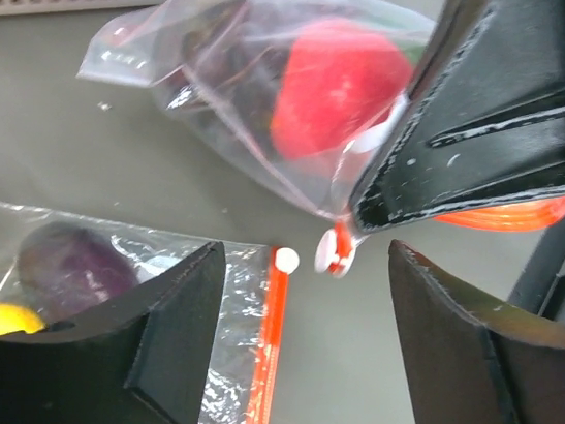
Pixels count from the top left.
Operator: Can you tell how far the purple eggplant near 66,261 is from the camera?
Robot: 7.8 inches
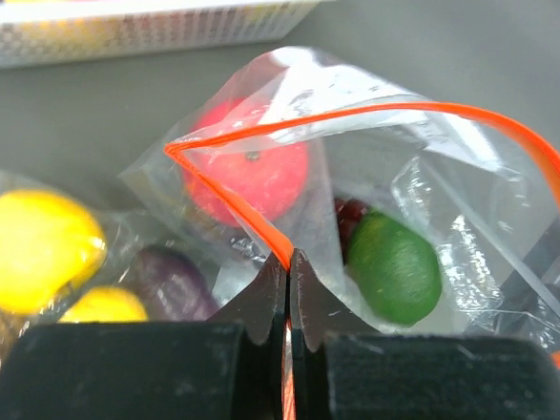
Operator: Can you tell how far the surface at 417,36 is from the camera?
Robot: 15.9 inches
